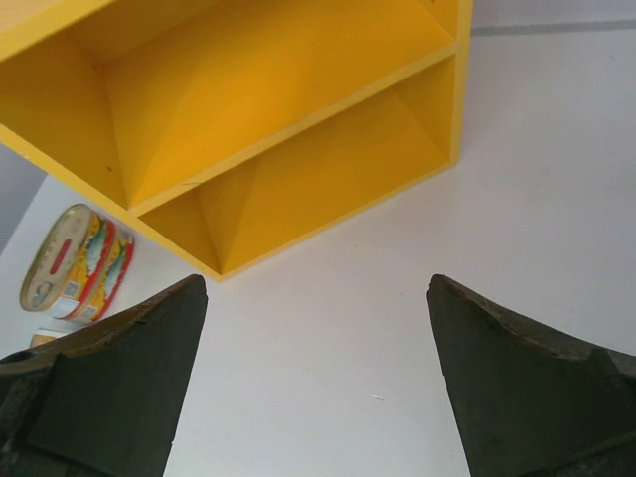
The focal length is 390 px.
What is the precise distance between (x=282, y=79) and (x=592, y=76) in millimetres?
414

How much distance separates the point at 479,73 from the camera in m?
0.55

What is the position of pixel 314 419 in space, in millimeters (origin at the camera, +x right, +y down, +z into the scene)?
(-7, 193, 412)

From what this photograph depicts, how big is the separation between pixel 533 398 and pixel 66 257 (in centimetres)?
54.9

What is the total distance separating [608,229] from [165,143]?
47.0cm

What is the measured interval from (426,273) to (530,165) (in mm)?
187

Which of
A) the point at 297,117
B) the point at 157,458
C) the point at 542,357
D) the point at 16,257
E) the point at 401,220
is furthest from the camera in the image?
the point at 16,257

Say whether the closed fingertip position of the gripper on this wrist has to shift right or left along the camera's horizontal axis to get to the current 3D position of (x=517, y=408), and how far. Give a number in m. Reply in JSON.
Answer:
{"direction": "right", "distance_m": 0.045}

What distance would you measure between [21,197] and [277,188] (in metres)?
0.52

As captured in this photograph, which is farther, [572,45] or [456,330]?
[572,45]

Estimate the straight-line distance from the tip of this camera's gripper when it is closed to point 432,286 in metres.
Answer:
0.04

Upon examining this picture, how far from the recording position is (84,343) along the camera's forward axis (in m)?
0.08

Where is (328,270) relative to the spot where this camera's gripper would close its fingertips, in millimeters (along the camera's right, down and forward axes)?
(11, 23, 330)

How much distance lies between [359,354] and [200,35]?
1.297ft

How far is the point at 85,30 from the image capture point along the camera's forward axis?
16.31 inches

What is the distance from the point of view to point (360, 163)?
1.712ft

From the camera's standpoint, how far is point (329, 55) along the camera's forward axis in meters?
0.37

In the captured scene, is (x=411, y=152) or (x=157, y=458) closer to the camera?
(x=157, y=458)

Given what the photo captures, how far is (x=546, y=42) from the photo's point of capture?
1.774 feet

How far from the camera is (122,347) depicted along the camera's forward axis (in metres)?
0.09

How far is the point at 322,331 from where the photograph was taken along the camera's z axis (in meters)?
0.45

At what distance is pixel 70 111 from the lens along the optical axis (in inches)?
13.00

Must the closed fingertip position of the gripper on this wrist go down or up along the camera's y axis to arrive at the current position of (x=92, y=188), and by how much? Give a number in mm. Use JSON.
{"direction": "up", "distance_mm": 57}

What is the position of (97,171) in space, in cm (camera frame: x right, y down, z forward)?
(-19.1, -5.7, 32.9)

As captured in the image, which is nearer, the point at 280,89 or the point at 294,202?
the point at 280,89

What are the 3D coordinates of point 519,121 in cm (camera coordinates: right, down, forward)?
(25.6, -15.1, 49.8)

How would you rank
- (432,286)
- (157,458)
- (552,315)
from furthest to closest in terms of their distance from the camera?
(552,315)
(432,286)
(157,458)
